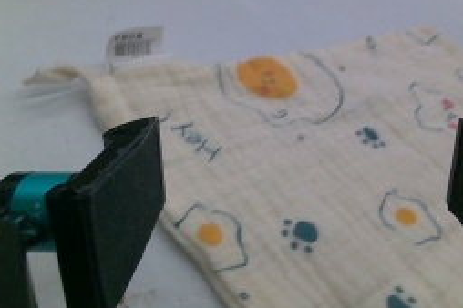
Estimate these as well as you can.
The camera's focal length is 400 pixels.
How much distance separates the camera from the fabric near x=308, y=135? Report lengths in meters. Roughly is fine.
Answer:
0.21 meters
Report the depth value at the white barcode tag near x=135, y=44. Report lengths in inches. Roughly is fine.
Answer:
8 inches
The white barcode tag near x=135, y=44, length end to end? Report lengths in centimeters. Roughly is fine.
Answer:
3 centimeters
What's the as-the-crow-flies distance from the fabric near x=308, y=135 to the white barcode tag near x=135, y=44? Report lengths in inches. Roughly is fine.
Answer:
4 inches
